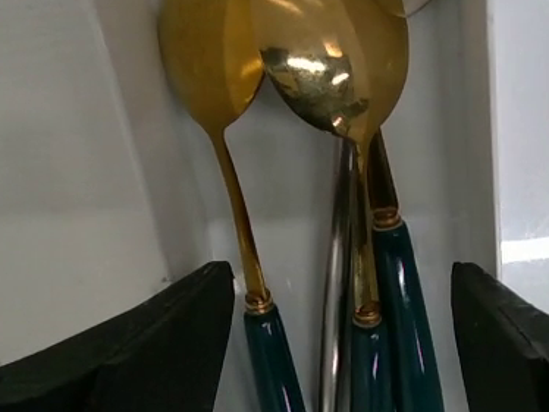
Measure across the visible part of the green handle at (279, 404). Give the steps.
Physical size ≈ 1.3 cm
Endpoints: (261, 409), (301, 400)
Apparent size = √((301 − 261)² + (409 − 400)²) = 41 px
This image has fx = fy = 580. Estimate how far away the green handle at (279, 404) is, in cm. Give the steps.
Distance from the camera = focal length × physical size / apparent size = 580 × 1.3 / 41 = 18.4 cm
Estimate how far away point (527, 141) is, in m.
0.159
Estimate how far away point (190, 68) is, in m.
0.132
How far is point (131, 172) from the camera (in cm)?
16.6
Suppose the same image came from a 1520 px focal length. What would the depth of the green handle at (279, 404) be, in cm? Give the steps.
Distance from the camera = focal length × physical size / apparent size = 1520 × 1.3 / 41 = 48.2 cm
